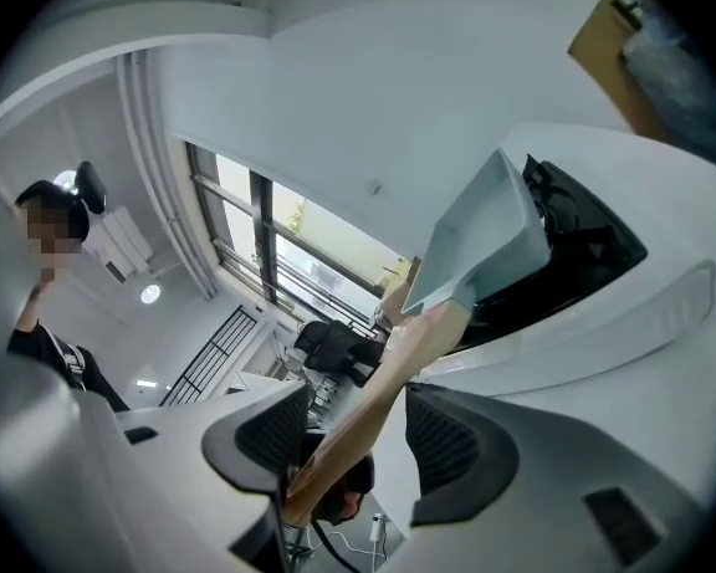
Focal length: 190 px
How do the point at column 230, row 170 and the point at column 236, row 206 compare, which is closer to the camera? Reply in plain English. Of the point at column 230, row 170 and the point at column 236, row 206, the one in front from the camera's view is the point at column 230, row 170.
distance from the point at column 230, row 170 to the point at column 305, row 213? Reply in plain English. The straight-line distance between the point at column 230, row 170 and the point at column 305, row 213 is 146 cm.
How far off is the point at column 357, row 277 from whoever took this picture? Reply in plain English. The scene depth at the point at column 357, row 277 is 254 cm.
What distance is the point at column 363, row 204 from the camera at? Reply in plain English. The point at column 363, row 204 is at a depth of 140 cm.
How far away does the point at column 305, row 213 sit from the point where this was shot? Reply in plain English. The point at column 305, row 213 sits 219 cm from the camera.
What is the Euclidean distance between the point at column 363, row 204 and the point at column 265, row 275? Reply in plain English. Measured point to point, the point at column 363, row 204 and the point at column 265, row 275 are 308 cm apart.
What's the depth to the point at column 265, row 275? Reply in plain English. Along the camera's viewing axis, the point at column 265, row 275 is 372 cm out.
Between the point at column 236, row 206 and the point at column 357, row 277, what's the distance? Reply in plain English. The estimated distance from the point at column 357, row 277 to the point at column 236, row 206 is 222 cm.
